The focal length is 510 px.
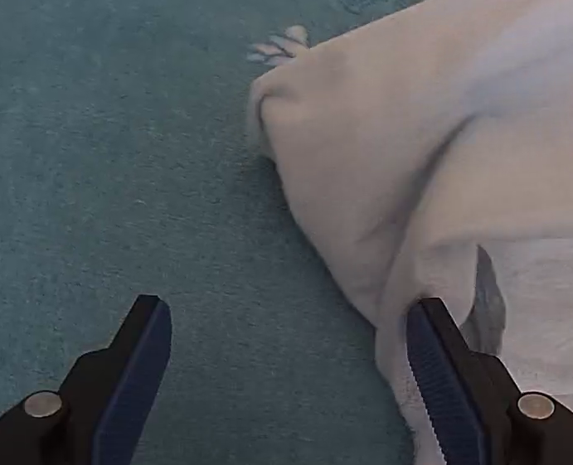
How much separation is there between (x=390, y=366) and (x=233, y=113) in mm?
106

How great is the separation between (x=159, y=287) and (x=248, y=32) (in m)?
0.121

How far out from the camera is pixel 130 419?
0.280ft

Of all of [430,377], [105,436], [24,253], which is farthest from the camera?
[24,253]

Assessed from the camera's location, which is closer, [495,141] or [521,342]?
[495,141]

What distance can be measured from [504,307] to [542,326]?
19mm

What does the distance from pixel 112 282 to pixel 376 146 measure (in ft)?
0.277

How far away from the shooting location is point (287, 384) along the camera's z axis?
0.467ft

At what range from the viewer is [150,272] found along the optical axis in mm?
148

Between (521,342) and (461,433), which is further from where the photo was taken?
(521,342)

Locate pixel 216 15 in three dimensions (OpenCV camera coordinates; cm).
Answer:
(-3.1, -9.5, 20.9)

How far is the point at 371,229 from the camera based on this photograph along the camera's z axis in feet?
0.463

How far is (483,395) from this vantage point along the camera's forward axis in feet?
0.273

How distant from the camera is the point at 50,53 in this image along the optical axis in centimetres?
17.7

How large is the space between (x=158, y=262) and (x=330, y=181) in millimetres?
57

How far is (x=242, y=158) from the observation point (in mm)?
177

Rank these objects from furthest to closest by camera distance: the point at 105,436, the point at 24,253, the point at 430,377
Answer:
the point at 24,253, the point at 430,377, the point at 105,436

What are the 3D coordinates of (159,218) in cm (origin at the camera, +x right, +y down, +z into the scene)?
(-4.0, -0.4, 15.8)

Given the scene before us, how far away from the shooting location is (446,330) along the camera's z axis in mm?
101

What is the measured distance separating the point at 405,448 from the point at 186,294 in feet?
0.261

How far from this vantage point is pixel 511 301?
16.1cm

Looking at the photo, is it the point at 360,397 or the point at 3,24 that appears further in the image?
the point at 3,24

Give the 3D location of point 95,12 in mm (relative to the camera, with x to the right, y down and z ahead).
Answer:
(-83, -93, 193)
